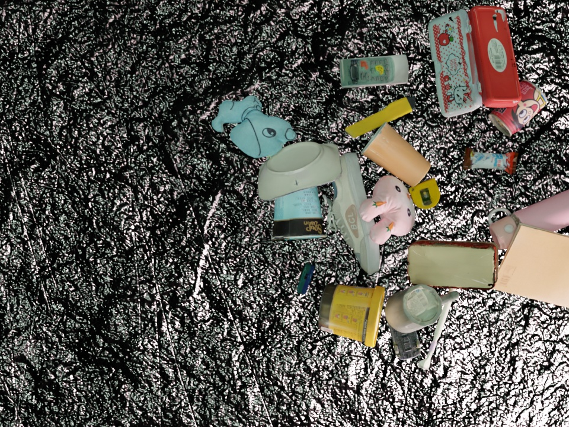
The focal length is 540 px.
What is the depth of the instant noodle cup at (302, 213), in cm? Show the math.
Endpoints: (273, 214), (322, 214)
Physical size ≈ 9.5 cm
Size in the image = 322 - 273 = 49 px
Depth = focal length * physical size / size in the image = 540 * 9.5 / 49 = 104.7 cm
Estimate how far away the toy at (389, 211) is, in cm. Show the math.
Endpoints: (379, 178), (406, 234)
Physical size ≈ 11.8 cm
Size in the image = sqrt((406 - 379)^2 + (234 - 178)^2) = 62 px
Depth = focal length * physical size / size in the image = 540 * 11.8 / 62 = 102.8 cm
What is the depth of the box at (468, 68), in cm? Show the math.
Endpoints: (476, 6), (492, 107)
Physical size ≈ 19.4 cm
Size in the image = sqrt((492 - 476)^2 + (107 - 6)^2) = 102 px
Depth = focal length * physical size / size in the image = 540 * 19.4 / 102 = 102.7 cm
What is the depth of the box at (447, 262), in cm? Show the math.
Endpoints: (408, 263), (497, 266)
Physical size ≈ 17.3 cm
Size in the image = sqrt((497 - 408)^2 + (266 - 263)^2) = 89 px
Depth = focal length * physical size / size in the image = 540 * 17.3 / 89 = 105.0 cm
